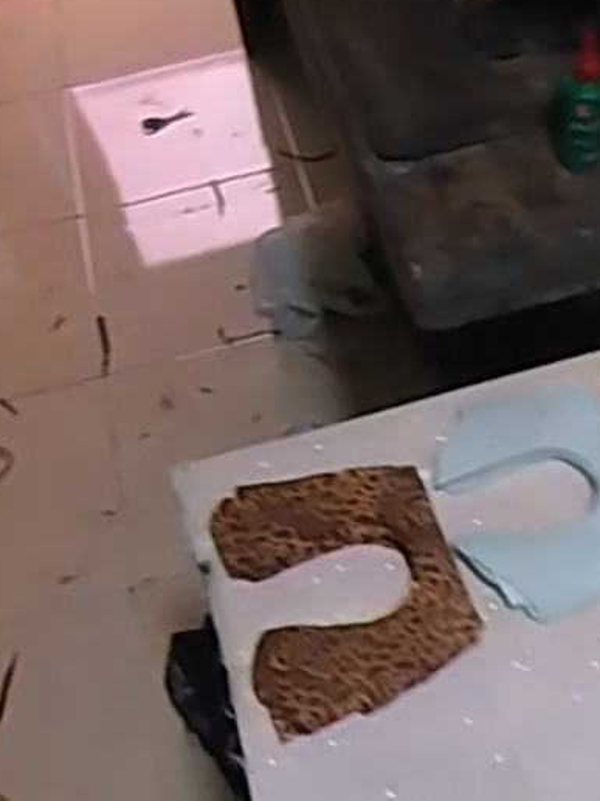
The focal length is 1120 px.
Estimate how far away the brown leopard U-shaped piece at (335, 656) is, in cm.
66.0
